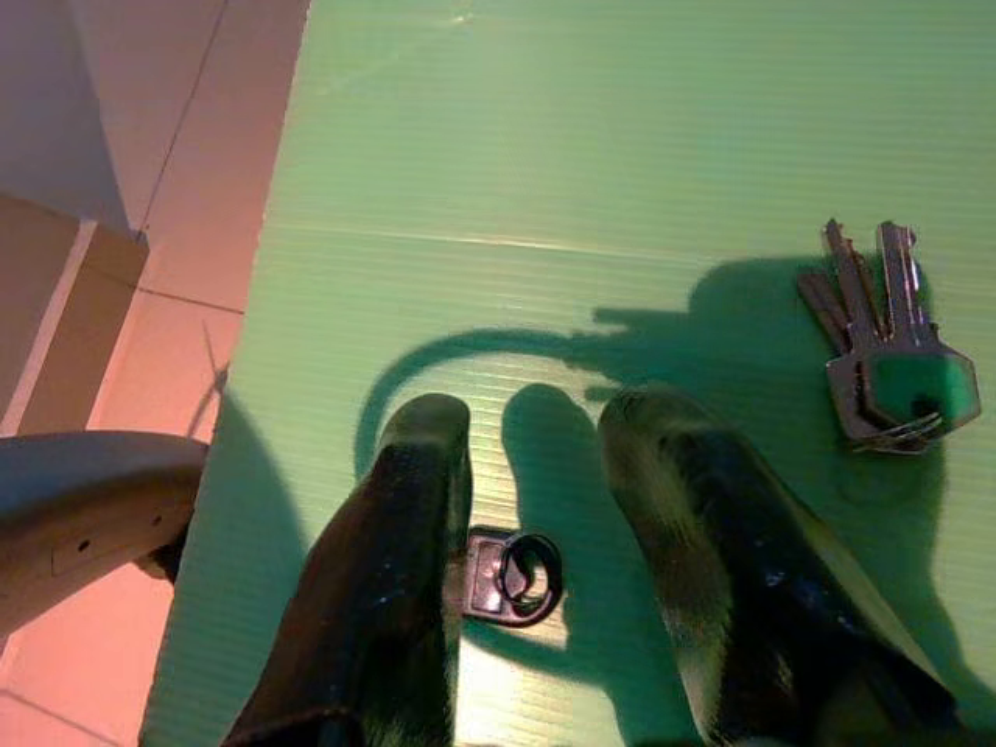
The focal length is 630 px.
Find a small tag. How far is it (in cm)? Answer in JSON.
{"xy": [511, 573], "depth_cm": 13.4}
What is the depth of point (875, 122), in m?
0.14
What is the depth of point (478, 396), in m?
0.15
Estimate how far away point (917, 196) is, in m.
0.14
